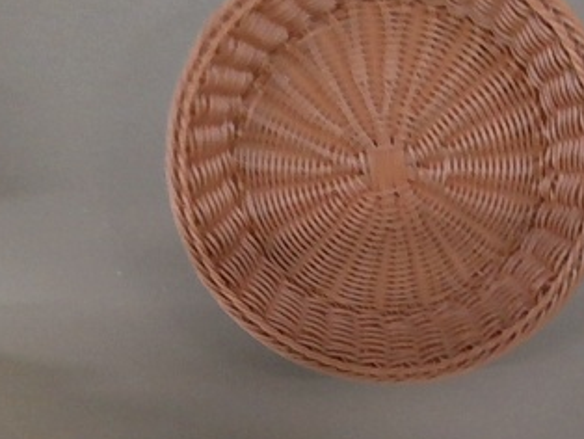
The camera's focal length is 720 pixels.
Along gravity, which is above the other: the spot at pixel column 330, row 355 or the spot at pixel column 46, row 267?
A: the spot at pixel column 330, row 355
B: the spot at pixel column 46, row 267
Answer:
A
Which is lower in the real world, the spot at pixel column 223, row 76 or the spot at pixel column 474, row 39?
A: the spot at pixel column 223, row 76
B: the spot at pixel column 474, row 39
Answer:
B
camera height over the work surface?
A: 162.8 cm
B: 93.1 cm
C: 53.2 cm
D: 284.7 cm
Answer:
C
